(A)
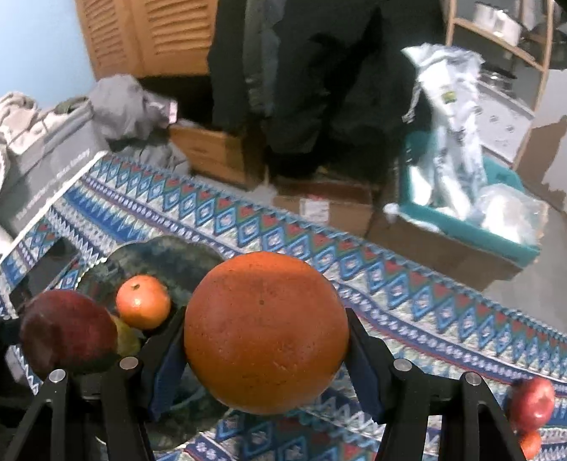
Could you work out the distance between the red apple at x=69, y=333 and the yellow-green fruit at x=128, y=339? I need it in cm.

12.0

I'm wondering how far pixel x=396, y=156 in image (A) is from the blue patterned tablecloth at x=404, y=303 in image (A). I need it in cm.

38.3

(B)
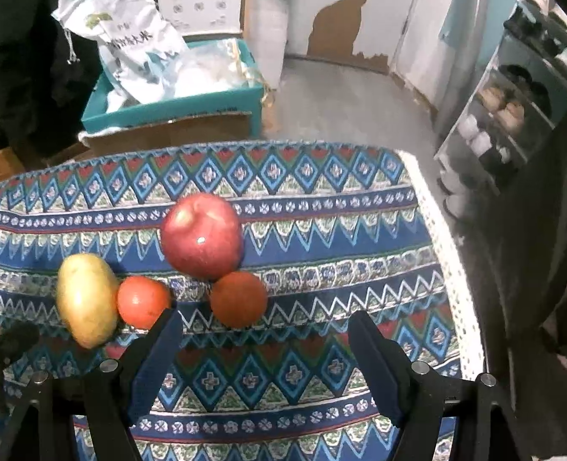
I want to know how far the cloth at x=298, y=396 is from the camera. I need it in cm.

18.6

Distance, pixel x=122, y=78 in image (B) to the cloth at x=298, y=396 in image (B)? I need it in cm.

59.3

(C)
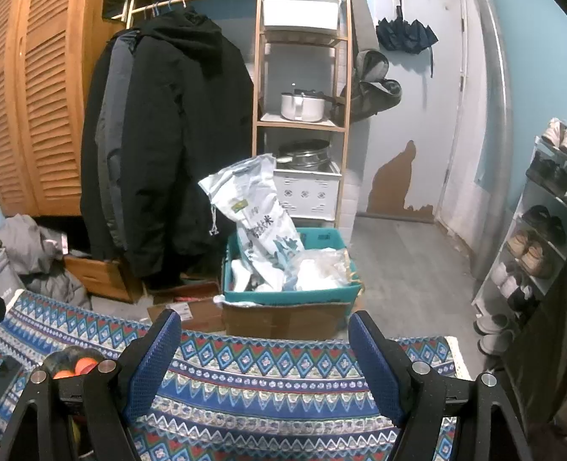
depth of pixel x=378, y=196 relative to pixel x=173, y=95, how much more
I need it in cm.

115.3

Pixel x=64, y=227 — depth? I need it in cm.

87.4

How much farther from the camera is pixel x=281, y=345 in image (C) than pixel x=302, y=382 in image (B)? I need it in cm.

25.5

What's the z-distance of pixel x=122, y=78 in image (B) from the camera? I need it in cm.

38.7

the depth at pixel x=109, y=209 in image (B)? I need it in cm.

24.5

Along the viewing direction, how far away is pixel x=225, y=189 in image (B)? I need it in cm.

27.2

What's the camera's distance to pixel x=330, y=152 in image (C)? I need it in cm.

90.2

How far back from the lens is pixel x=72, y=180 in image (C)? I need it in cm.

65.9

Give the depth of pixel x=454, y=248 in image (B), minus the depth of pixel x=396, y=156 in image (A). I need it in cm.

-28.5

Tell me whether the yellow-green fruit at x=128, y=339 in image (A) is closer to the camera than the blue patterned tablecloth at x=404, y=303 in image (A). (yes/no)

Yes.

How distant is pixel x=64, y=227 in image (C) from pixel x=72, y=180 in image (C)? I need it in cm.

37.9

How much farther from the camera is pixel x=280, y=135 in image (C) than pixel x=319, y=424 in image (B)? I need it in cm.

83.4

